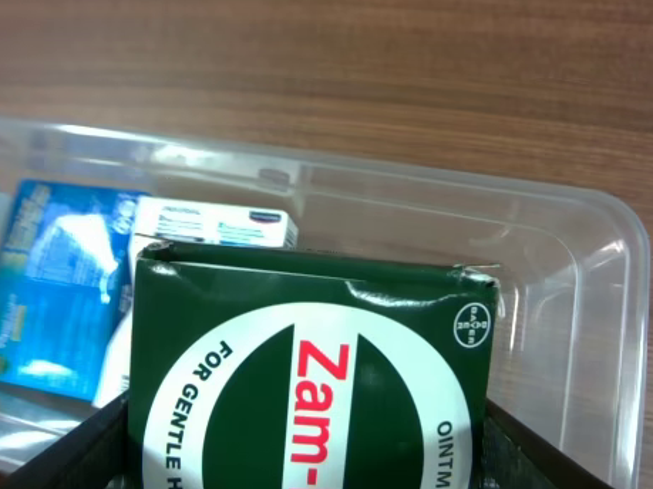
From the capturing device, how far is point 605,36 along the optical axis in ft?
0.89

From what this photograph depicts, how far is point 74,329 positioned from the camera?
0.747ft

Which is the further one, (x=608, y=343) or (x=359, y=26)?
(x=359, y=26)

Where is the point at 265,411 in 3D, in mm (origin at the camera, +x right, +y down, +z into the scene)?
(-10, 27, 74)

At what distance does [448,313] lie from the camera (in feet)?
0.25

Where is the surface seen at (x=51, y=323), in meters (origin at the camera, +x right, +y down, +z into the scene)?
(-0.140, 0.040, 0.230)

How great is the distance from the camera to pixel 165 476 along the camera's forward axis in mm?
74

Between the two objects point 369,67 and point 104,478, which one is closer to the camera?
point 104,478

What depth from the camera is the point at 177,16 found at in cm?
30.6

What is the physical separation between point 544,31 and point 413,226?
143 millimetres

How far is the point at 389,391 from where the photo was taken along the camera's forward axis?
0.07 meters

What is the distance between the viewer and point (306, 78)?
285 millimetres

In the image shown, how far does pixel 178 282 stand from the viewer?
0.07 m

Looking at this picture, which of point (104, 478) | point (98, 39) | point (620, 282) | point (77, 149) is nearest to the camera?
point (104, 478)

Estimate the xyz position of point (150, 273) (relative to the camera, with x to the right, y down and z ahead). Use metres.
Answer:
(-0.028, 0.005, 0.073)

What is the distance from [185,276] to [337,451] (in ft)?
0.12

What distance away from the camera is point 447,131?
0.27 m

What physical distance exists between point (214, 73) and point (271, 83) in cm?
3.9

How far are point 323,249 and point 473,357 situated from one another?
0.19 meters

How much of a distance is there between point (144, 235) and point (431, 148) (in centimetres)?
16.5

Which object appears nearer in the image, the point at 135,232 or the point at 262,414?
the point at 262,414

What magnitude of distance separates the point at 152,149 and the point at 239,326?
14.3 centimetres

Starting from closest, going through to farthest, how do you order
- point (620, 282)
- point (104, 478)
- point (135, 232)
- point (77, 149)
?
point (104, 478) → point (620, 282) → point (77, 149) → point (135, 232)
